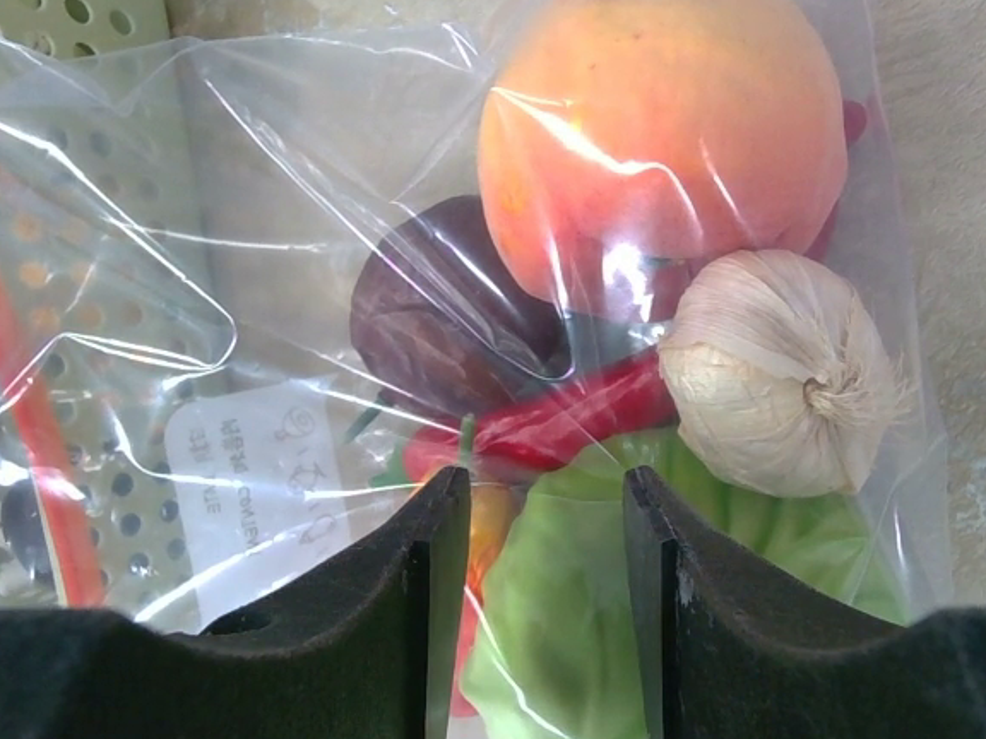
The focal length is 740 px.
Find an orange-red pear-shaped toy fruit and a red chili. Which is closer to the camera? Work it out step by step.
Orange-red pear-shaped toy fruit: at (663, 144), depth ≈ 13.2 cm
Red chili: at (531, 435), depth ≈ 16.9 cm
Depths: 13.2 < 16.9
Closer to the camera: orange-red pear-shaped toy fruit
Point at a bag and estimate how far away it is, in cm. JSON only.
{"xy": [219, 247], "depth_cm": 26.4}
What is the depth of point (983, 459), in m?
0.179
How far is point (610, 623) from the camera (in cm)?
14.4
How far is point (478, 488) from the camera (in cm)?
17.1
